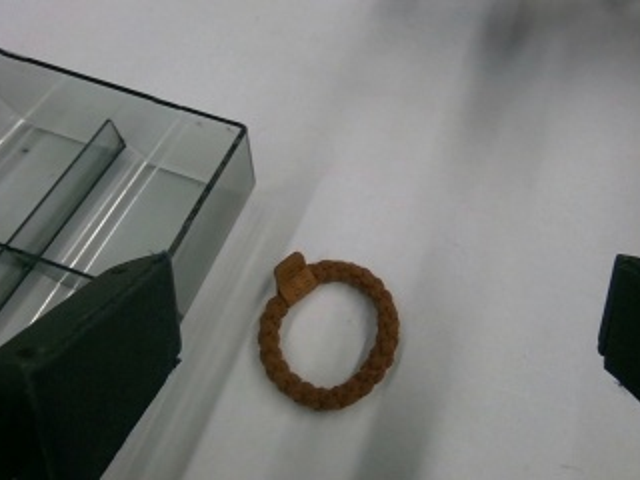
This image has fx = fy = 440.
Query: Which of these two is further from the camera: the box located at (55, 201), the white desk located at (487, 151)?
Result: Probably the white desk.
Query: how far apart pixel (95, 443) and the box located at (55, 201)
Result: Estimated: 127 millimeters.
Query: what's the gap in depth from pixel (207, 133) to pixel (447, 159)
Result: Looks like 42 millimeters.
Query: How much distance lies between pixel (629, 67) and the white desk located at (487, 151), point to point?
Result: roughly 113 millimeters
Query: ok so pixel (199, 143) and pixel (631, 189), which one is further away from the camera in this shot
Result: That would be pixel (631, 189).
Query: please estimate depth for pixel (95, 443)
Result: Somewhere near 65 millimeters.
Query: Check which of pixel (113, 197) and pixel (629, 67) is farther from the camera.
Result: Pixel (629, 67).
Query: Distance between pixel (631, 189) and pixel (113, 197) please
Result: I get 233 millimeters.
